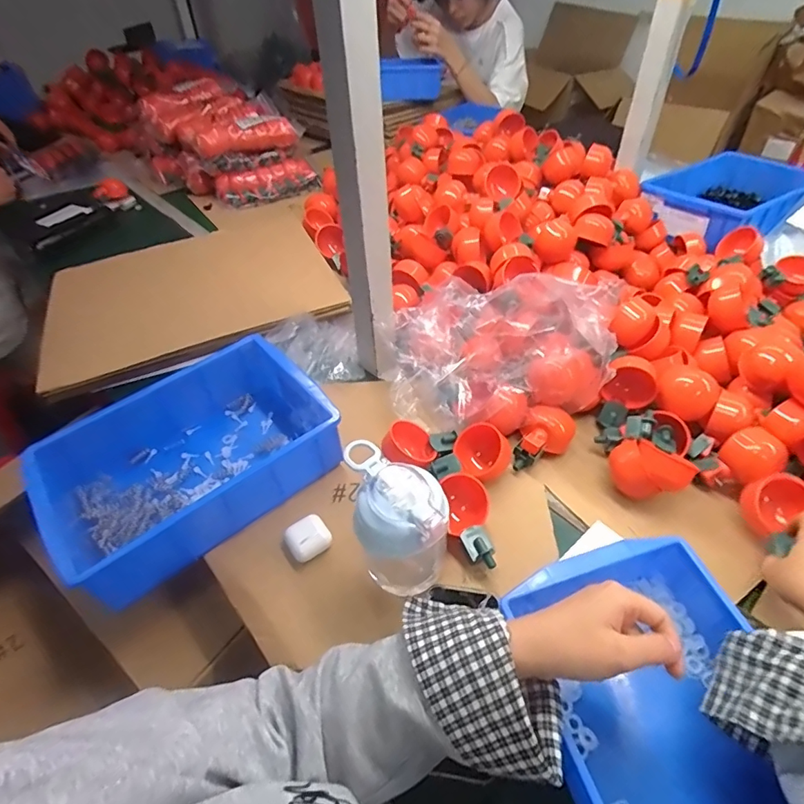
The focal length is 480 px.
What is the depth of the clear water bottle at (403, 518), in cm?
44.9
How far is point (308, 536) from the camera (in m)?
0.501
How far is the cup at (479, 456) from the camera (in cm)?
54.8
